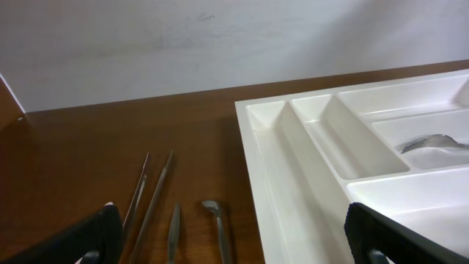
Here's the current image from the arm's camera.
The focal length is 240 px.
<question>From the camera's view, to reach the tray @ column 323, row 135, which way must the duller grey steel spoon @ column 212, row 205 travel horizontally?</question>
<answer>Right</answer>
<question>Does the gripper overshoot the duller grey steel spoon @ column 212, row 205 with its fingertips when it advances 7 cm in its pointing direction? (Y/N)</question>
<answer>N</answer>
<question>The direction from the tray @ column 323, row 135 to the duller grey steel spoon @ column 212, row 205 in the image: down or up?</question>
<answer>Down</answer>
